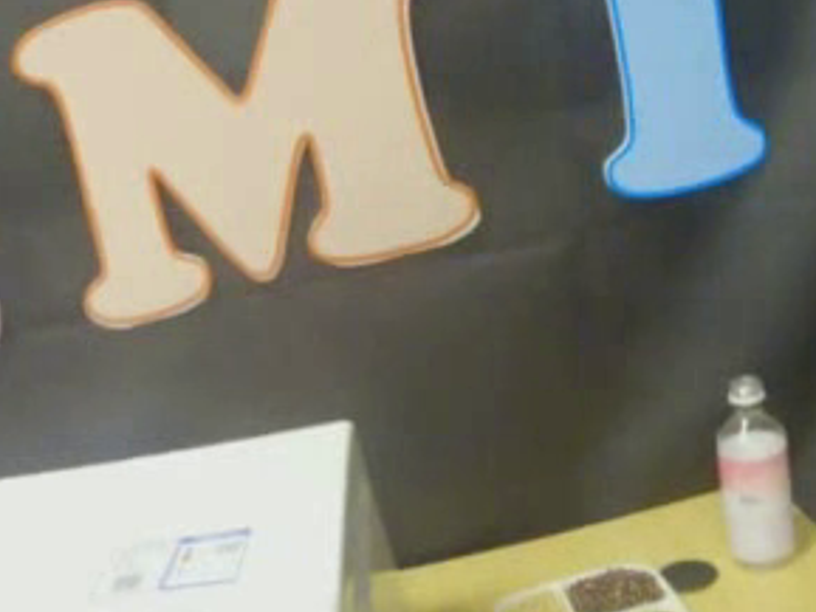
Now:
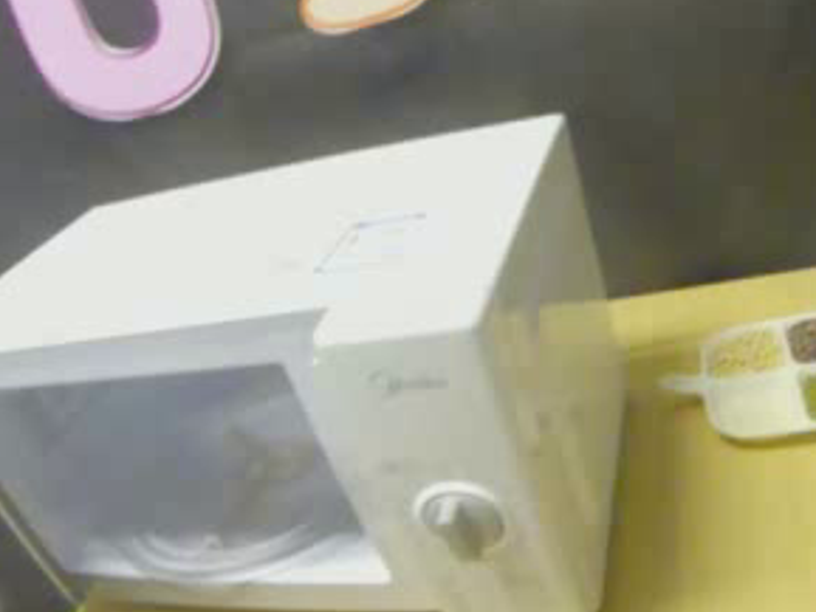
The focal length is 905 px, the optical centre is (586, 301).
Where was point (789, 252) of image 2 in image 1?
[556, 517]
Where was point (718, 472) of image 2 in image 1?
out of view
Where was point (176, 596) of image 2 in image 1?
out of view
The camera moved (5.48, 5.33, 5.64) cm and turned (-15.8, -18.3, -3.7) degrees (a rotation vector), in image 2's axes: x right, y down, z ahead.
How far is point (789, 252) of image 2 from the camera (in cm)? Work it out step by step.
In image 1: (556, 517)
Lens distortion: too large to triangulate
Depth ≈ 82.4 cm
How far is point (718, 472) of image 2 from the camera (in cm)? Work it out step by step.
In image 1: out of view, so can't triangulate
Depth ≈ 59.8 cm
